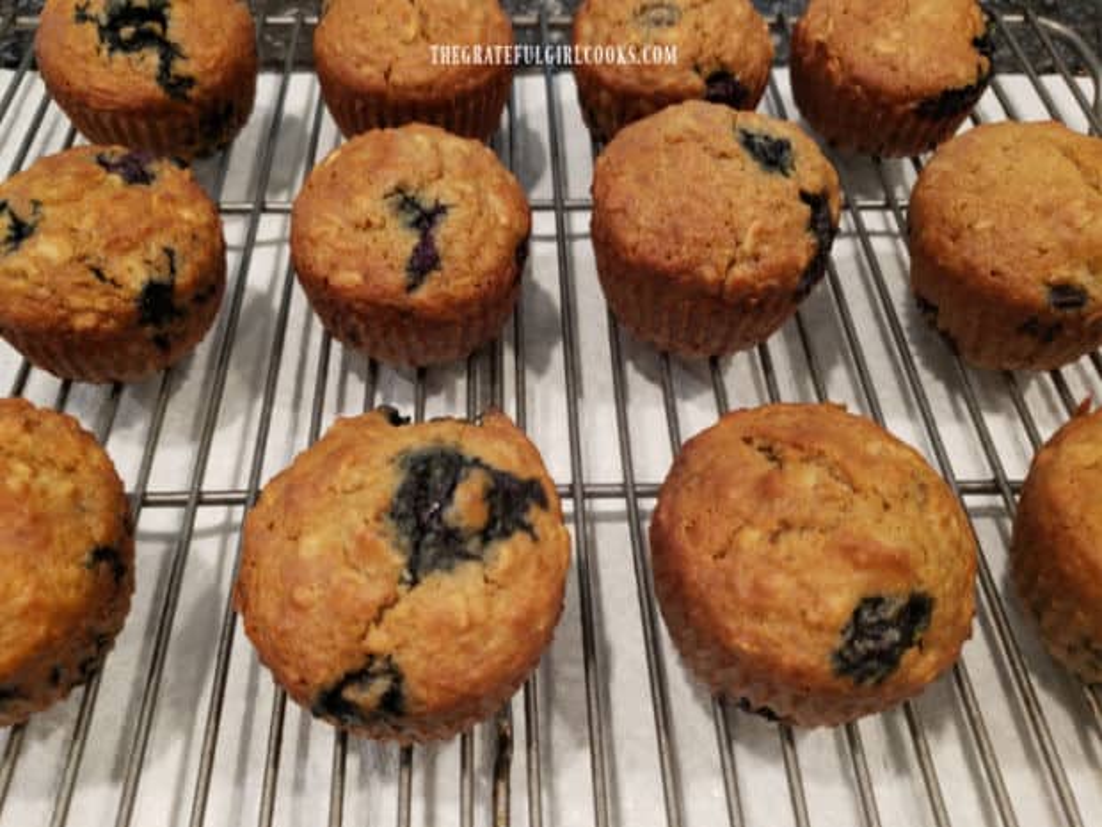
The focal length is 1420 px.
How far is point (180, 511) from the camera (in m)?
0.352
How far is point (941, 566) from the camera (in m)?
0.292
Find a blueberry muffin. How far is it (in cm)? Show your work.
Position in the image: (406, 575)
Opposite edges: (288, 692), (534, 447)
Size in the image = √((534 − 288)² + (692 − 447)²) = 347 px
Physical size ≈ 7.0 cm
Distance from the camera = focal length × physical size / size in the image = 1420 × 7.0 / 347 = 28.6 cm
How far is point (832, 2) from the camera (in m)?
0.408
